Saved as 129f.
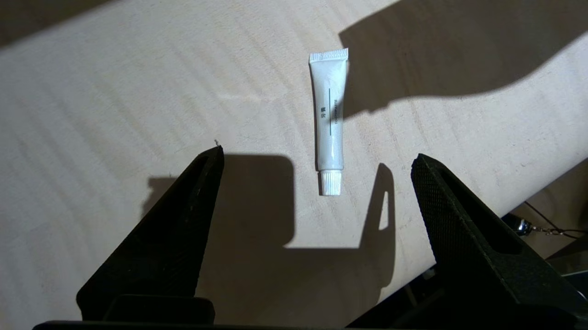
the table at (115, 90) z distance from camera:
131 mm
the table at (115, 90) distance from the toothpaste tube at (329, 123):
98 mm
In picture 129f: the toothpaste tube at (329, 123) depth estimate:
146 mm
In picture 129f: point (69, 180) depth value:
127 mm
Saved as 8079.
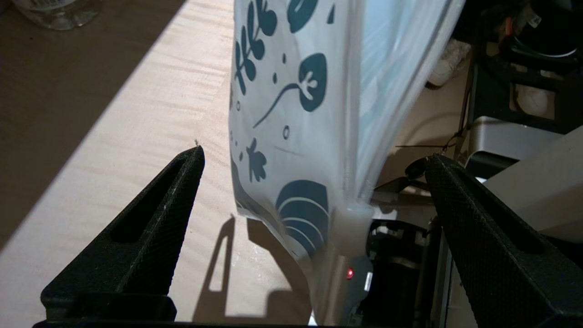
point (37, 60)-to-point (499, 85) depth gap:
132 mm
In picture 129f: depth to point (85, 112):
129 mm
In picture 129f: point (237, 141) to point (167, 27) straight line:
61 mm
